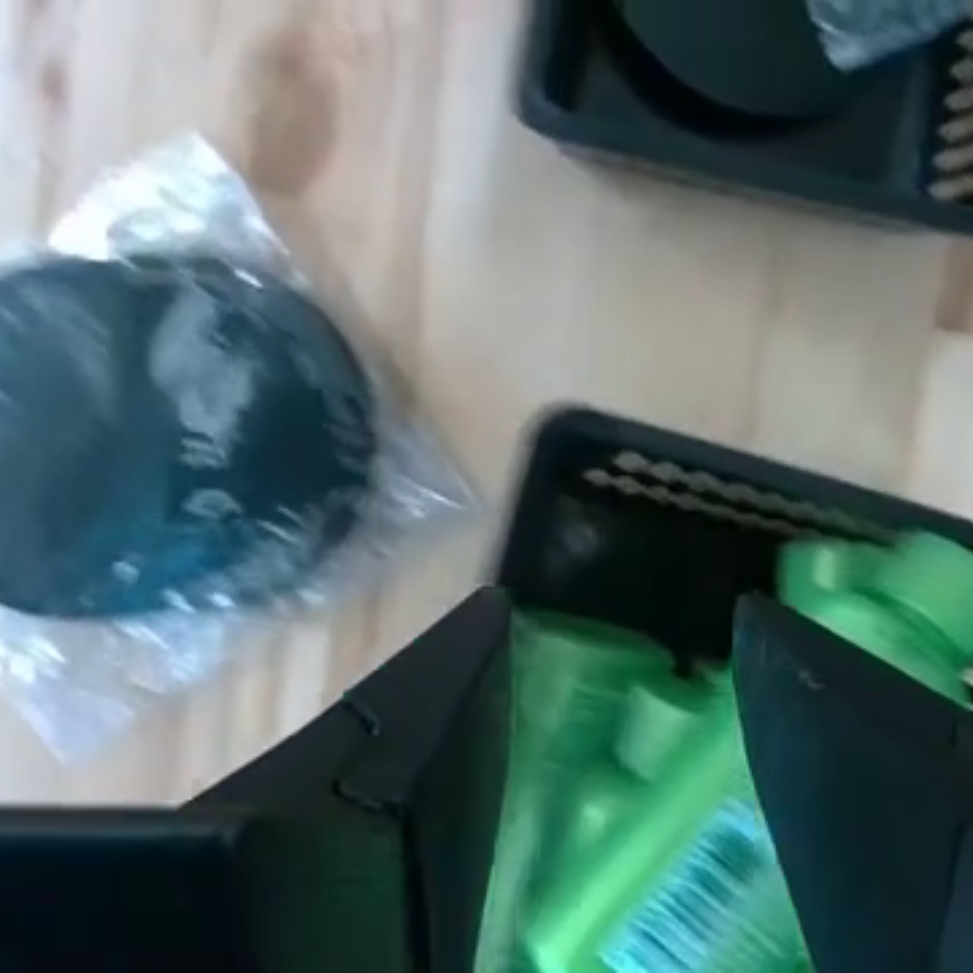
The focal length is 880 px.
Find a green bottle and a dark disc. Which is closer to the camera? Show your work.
Green bottle: pixel (920, 598), depth ≈ 14.8 cm
Dark disc: pixel (133, 395), depth ≈ 17.8 cm
Compare the depths: 14.8 < 17.8
Answer: green bottle
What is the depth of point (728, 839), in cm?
13.6
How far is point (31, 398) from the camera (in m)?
0.176
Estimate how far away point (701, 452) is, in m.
0.150
